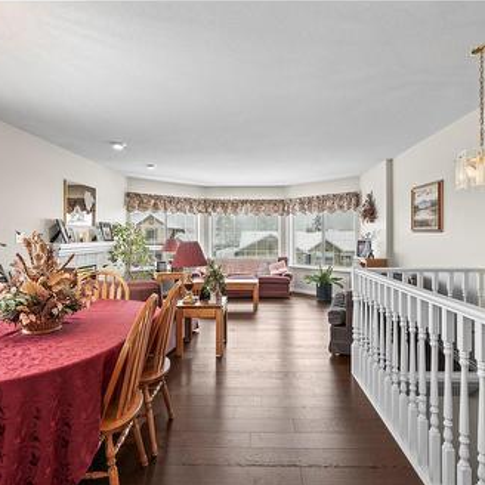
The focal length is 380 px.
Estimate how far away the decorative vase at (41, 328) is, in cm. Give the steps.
Edges: (20, 331), (62, 324)
Actual span ≈ 22.4 cm
Span in pixels = √((62 − 20)² + (331 − 324)²) = 43 px
Depth = focal length × actual span ÷ span in pixels = 380 × 22.4 ÷ 43 = 198.0 cm
